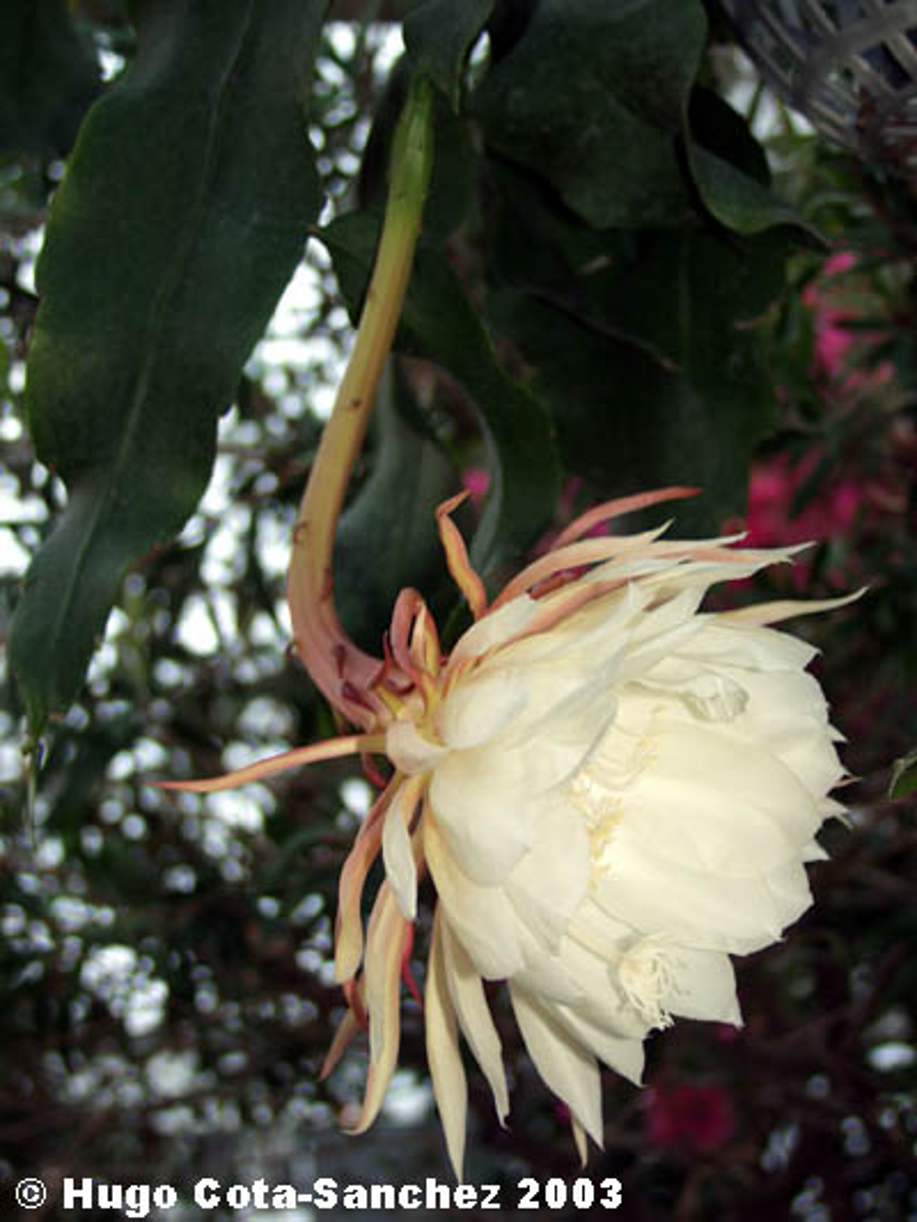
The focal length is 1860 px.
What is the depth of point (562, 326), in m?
0.56
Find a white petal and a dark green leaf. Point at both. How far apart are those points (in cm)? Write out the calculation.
White petal: at (445, 1053), depth ≈ 39.8 cm
Dark green leaf: at (477, 374), depth ≈ 44.1 cm
Offset in the image plane ≈ 15.1 cm
Depth offset = 44.1 - 39.8 = 4.3 cm
Distance = √(offset in the image plane² + depth offset²) = √(15.1² + 4.3²) = 15.7 cm
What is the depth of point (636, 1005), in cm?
39.1
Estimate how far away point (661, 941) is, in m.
0.40
